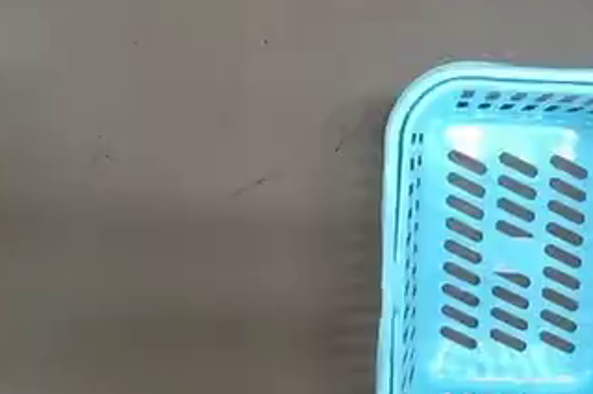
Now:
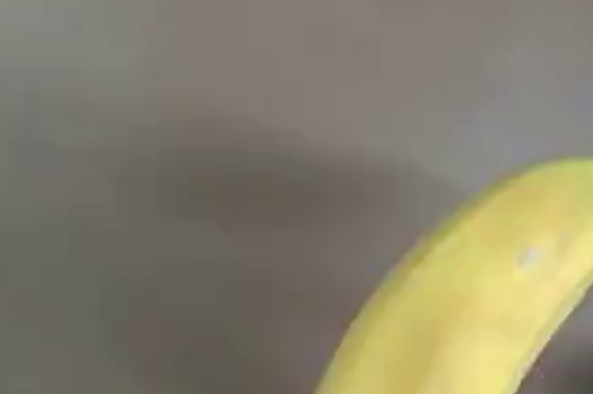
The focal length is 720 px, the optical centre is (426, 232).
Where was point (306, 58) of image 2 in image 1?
out of view
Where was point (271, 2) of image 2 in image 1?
out of view
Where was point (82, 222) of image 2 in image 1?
out of view
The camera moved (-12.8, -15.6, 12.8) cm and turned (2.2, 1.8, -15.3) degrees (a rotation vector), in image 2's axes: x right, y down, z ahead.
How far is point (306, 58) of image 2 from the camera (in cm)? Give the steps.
In image 1: out of view, so can't triangulate
Estimated depth ≈ 42.7 cm
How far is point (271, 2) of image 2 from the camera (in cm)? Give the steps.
In image 1: out of view, so can't triangulate
Estimated depth ≈ 42.3 cm
